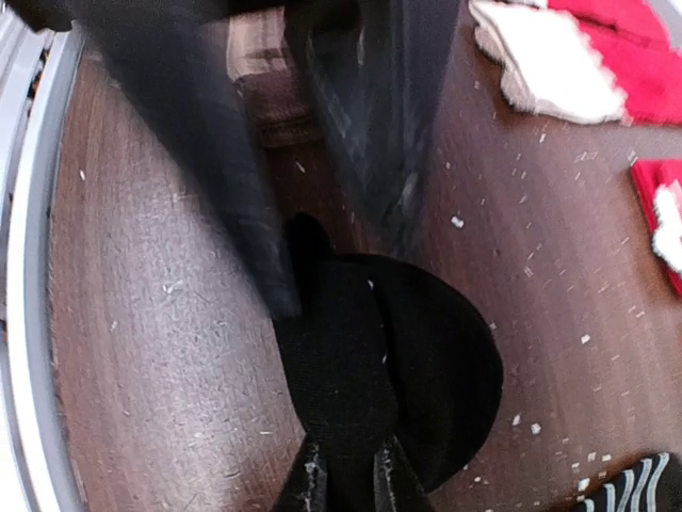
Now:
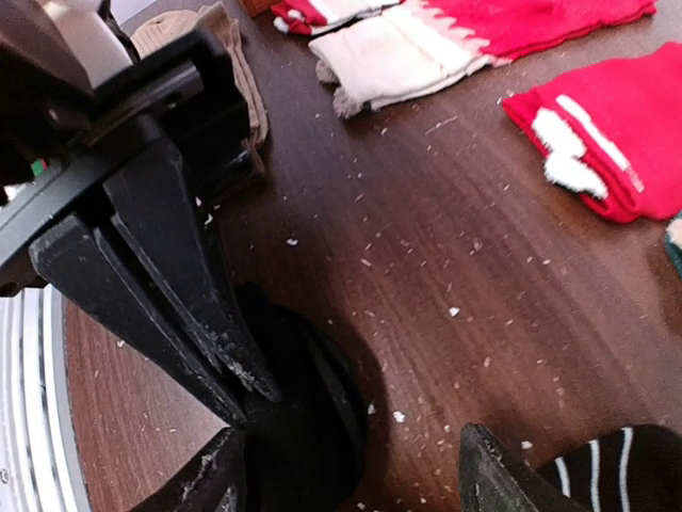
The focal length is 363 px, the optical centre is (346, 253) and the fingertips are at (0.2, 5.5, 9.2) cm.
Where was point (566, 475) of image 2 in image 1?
[613, 493]
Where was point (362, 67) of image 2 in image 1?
[538, 65]
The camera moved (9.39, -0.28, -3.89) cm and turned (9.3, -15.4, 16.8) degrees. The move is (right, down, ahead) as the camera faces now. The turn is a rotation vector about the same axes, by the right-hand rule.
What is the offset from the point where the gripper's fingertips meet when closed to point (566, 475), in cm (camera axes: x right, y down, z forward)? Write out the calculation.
In image 1: (613, 493)
Lens distortion: too large to triangulate
Estimated depth ≈ 8.5 cm
Right of the camera ≈ 7.0 cm
Down from the camera ≈ 7.0 cm
Offset = (right, down, depth) − fingertips = (7.0, 7.0, 8.5) − (0.2, 5.5, 9.2) = (6.8, 1.5, -0.7) cm
If I closed now, would that point be between the fingertips? no
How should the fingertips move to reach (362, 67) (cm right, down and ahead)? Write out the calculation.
In image 1: (538, 65)
Lens distortion: too large to triangulate
Estimated depth ≈ 17.5 cm
Right of the camera ≈ 0.9 cm
Down from the camera ≈ -9.8 cm
Offset = (right, down, depth) − fingertips = (0.9, -9.8, 17.5) − (0.2, 5.5, 9.2) = (0.7, -15.3, 8.3) cm
If I closed now, would that point be between the fingertips? no
